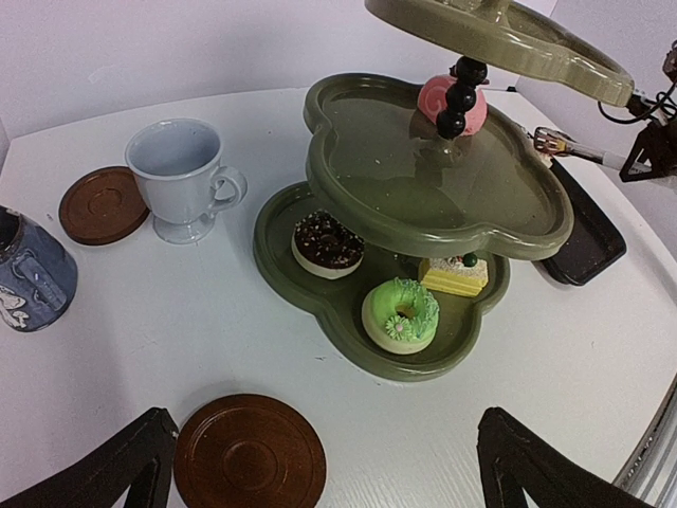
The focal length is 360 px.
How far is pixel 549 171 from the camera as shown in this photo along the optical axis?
27.0 cm

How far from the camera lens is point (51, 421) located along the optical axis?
0.204m

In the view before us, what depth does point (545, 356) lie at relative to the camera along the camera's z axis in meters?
0.329

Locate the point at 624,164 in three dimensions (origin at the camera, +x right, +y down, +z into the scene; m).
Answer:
(0.418, -0.117, 0.376)

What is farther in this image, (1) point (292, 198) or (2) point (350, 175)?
(1) point (292, 198)

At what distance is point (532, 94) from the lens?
31.91 inches

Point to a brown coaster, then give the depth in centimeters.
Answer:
(250, 457), 22.3 centimeters

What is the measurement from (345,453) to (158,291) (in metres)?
0.210

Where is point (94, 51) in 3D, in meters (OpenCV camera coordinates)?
(-0.325, -0.275, 0.378)

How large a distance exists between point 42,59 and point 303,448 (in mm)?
563

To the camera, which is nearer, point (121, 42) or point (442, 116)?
point (442, 116)

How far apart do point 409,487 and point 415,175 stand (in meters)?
0.238

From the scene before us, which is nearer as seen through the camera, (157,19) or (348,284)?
(348,284)

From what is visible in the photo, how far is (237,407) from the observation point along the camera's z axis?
24.3cm

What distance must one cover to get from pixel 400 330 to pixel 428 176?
4.85 inches

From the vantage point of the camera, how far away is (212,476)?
20.8 centimetres

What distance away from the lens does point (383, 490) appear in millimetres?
229

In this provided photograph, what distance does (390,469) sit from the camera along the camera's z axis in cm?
24.1
